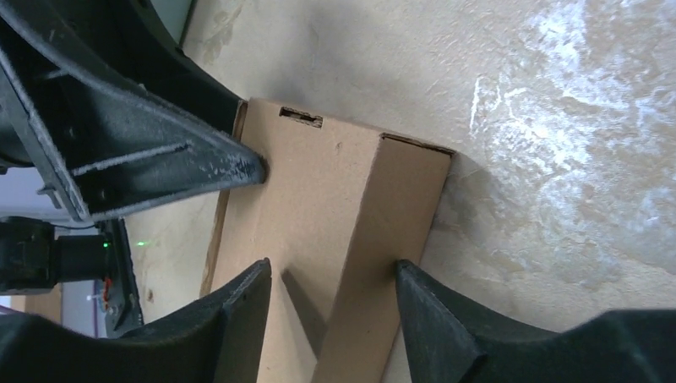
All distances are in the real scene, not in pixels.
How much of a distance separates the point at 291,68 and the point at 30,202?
0.731 metres

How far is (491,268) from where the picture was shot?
14.2 centimetres

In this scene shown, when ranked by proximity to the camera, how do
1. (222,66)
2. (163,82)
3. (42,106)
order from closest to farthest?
(42,106) → (163,82) → (222,66)

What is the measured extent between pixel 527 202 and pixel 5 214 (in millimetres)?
895

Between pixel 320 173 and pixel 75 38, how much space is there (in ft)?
0.377

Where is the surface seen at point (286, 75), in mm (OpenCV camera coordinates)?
(-35, -78, 249)

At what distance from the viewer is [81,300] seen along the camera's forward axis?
675 mm

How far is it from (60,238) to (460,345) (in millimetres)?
556

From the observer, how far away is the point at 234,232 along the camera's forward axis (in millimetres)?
185

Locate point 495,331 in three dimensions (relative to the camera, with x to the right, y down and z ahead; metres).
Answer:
(0.031, 0.027, 0.072)

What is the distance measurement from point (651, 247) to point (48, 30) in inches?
8.71

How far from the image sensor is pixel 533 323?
13.0 centimetres

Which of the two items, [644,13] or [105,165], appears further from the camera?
[105,165]

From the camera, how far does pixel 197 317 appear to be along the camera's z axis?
8.4 cm

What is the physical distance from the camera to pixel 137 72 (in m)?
0.201

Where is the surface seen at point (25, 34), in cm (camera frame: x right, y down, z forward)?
(-11.4, -5.8, 13.3)

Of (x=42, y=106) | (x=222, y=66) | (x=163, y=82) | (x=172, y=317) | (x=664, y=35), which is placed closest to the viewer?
(x=172, y=317)

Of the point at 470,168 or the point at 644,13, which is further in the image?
the point at 470,168

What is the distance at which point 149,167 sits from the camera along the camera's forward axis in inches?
6.58

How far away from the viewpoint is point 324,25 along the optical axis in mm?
223

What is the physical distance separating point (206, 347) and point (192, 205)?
0.297 meters

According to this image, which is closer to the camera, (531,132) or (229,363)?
(229,363)

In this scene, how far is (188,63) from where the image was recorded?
0.203 metres
